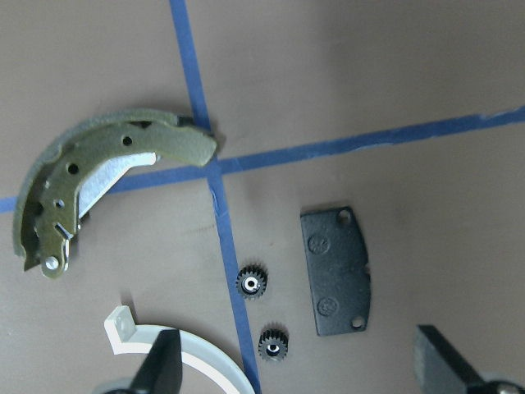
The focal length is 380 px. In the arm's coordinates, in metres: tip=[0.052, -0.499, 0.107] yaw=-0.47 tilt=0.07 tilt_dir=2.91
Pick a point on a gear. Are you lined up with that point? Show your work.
Gear: at (272, 341)
Spot straight below the gripper: (294, 260)
Offset right in the image ≈ -0.015 m
Offset up in the image ≈ -0.058 m
Image right, in the arm's axes = (cos(yaw), sin(yaw)) = (cos(-0.47), sin(-0.47)) = (0.892, -0.453)
Image up, in the arm's axes = (-sin(yaw), cos(yaw)) = (0.453, 0.892)
Move = offset right * image right + offset up * image up = -0.015 * (0.892, -0.453) + (-0.058) * (0.453, 0.892) = (-0.040, -0.045) m
Target = tip + move = (0.052, -0.499) + (-0.040, -0.045) = (0.012, -0.544) m
Length of the move = sqrt((-0.040)^2 + (-0.045)^2) = 0.060 m
Lined up (within 0.02 m)? 0.060 >= 0.02, so no
